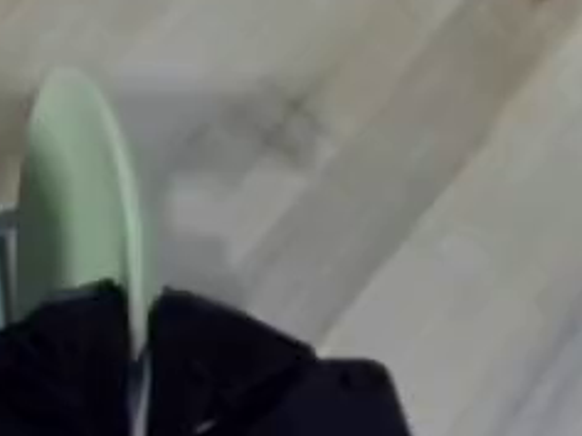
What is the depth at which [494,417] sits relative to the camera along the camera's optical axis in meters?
0.390

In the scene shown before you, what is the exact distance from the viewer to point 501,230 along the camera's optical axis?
40.7 cm

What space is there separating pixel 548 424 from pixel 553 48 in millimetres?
166

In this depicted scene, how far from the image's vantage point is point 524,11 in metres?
0.431

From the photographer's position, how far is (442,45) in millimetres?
414

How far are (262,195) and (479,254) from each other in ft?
0.320

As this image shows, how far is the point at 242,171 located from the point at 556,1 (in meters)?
0.170

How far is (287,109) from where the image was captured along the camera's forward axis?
38.4 cm

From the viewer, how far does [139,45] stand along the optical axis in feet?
1.205

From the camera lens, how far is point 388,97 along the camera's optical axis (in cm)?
40.0

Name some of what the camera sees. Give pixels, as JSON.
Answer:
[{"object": "pale cream plate", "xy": [77, 176]}]

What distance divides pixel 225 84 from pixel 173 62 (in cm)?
2.3

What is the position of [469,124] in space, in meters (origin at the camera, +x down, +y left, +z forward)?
(-0.040, -0.075, 0.411)

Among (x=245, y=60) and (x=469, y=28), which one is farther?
(x=469, y=28)

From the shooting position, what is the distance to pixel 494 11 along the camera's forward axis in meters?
0.425

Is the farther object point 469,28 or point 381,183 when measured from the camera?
point 469,28

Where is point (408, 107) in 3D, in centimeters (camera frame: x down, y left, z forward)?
(-4.7, -4.8, 40.3)
